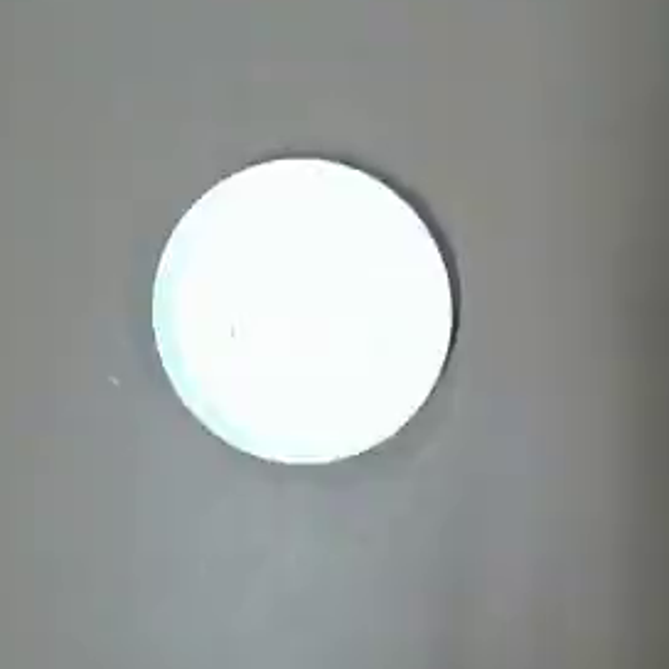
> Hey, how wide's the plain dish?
7.3 inches.
